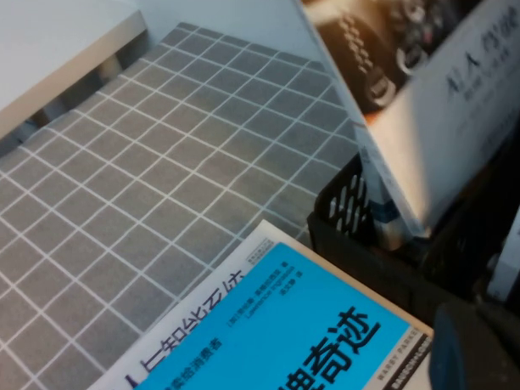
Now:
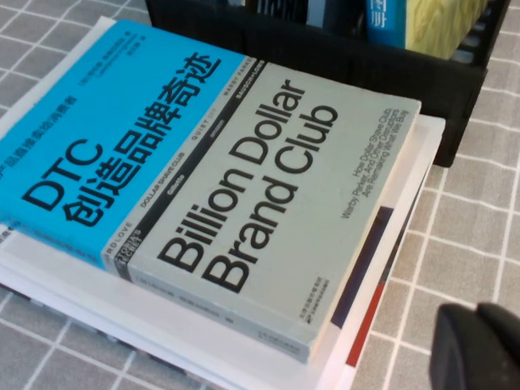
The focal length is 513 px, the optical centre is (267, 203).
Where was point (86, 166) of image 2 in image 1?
out of view
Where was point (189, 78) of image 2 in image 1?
[341, 343]
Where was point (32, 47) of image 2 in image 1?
[196, 217]
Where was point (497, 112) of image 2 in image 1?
out of view
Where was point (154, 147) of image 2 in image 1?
out of view
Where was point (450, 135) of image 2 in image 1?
out of view
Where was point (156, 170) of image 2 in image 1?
out of view
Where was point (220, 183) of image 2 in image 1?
out of view
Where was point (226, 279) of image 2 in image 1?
out of view
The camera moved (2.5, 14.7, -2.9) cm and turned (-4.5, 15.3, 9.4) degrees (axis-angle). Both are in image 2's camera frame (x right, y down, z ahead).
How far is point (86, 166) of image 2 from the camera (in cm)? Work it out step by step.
Match in image 1: out of view, so can't triangulate
Depth: about 31.8 cm
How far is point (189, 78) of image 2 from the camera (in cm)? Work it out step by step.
Match in image 1: (341, 343)
Lens distortion: small
Corrected for the turn = (341, 343) rotated by (4.5, -15.3, -9.4) degrees = (222, 297)
Shift in y = 297 - 78 = 219 px
Pixels from centre = 297 - 203 = 94 px
Depth = (focal length * move down - pixels from centre * move ahead) / shift = (513 * 14.7 - 94 * (-2.9)) / 219 = (7541.1 - (-272.6)) / 219 = 7813.7 / 219 = 35.7 cm
